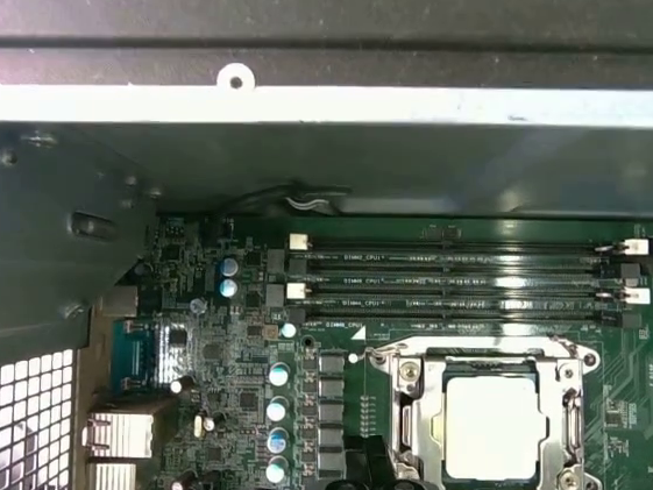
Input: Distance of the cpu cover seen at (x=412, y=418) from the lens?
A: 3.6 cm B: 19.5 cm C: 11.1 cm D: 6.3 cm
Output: B: 19.5 cm
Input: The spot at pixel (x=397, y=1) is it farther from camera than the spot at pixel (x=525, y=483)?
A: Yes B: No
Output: B: No
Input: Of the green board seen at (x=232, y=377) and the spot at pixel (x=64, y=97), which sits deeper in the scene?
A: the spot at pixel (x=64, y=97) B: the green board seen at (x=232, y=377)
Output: B: the green board seen at (x=232, y=377)
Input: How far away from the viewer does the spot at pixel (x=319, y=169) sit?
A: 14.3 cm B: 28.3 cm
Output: A: 14.3 cm
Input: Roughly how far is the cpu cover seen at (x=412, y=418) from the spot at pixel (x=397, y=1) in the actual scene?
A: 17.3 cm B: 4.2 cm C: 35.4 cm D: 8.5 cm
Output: A: 17.3 cm
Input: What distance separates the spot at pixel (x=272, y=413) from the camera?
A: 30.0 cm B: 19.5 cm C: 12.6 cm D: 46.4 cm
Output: B: 19.5 cm
